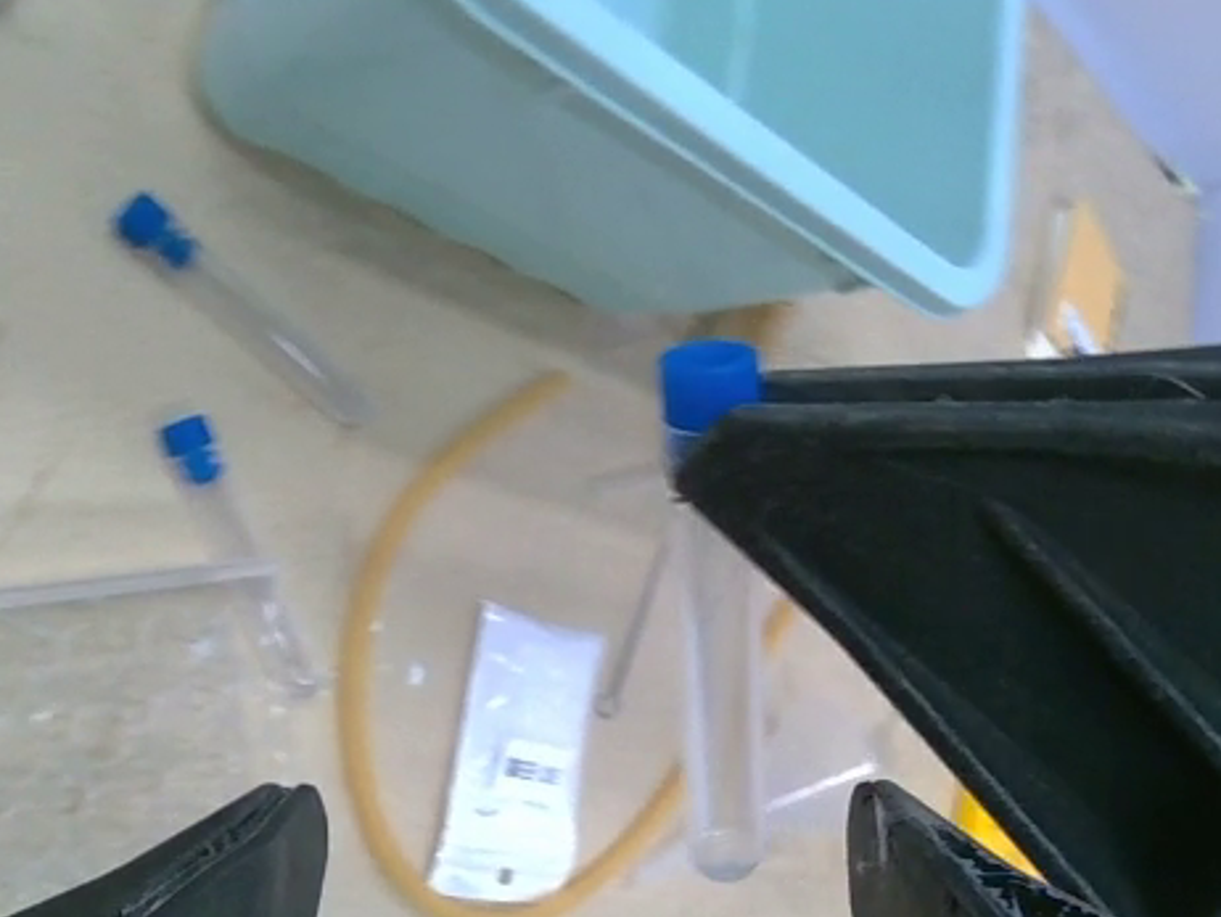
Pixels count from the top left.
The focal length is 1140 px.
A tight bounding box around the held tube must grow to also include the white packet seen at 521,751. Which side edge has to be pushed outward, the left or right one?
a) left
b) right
a)

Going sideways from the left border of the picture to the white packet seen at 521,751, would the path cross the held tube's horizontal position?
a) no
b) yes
a)

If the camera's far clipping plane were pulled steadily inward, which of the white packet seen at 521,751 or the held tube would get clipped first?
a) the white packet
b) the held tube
a)

